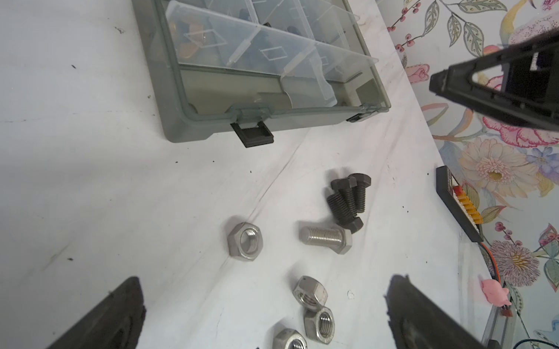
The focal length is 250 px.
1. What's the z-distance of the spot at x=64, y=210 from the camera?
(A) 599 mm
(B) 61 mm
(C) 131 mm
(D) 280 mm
C
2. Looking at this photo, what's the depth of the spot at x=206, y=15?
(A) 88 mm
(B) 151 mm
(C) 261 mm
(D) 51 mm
B
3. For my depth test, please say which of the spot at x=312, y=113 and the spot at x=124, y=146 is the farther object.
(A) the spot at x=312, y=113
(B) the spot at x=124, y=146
A
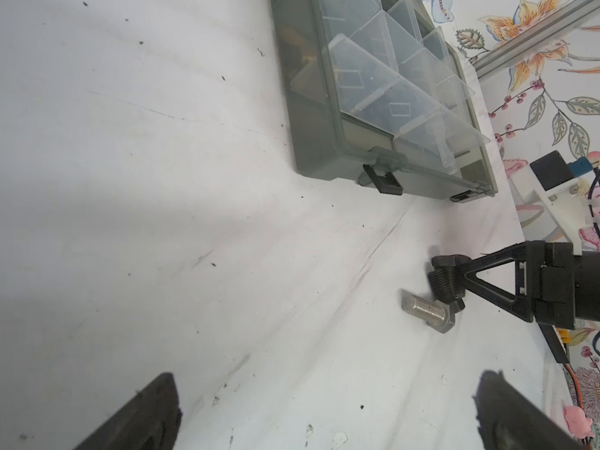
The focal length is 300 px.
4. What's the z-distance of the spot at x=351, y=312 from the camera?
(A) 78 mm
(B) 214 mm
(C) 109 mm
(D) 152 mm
B
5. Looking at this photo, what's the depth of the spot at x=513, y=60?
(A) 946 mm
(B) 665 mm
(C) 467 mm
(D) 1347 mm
B
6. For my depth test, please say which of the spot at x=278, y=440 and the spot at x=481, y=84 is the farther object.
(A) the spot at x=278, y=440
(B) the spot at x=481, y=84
B
